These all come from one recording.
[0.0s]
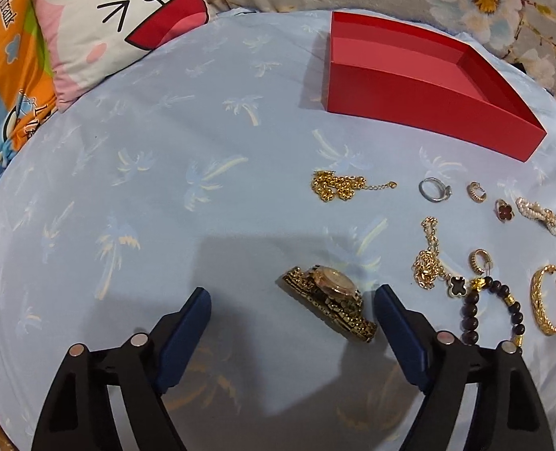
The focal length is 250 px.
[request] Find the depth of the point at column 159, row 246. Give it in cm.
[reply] roughly 13.6 centimetres
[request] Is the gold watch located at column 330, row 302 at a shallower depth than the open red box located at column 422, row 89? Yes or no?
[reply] yes
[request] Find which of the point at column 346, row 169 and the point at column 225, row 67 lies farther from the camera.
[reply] the point at column 225, row 67
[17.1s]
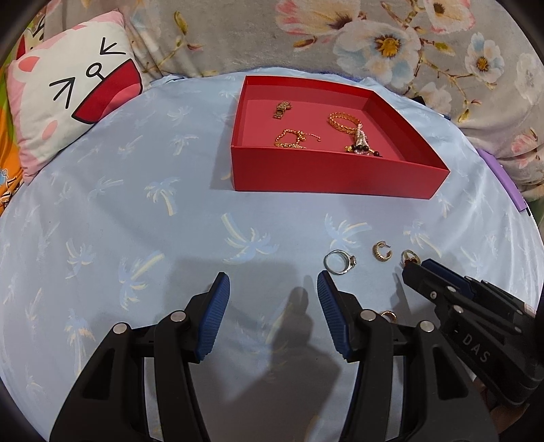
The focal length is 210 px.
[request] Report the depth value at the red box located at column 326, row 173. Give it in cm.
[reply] roughly 17.8 centimetres
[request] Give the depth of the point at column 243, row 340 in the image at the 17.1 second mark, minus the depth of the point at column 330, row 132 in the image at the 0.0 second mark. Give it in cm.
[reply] -6.6 centimetres
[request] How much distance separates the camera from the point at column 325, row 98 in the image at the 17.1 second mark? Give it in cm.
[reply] roughly 32.8 centimetres
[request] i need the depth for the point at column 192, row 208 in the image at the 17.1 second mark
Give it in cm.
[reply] roughly 17.5 centimetres
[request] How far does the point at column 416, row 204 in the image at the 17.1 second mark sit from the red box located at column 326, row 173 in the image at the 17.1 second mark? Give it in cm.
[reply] roughly 12.5 centimetres
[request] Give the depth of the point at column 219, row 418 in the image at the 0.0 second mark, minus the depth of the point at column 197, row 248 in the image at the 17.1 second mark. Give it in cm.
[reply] -6.2 centimetres
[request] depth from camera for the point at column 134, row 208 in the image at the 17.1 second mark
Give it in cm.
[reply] roughly 16.9 centimetres
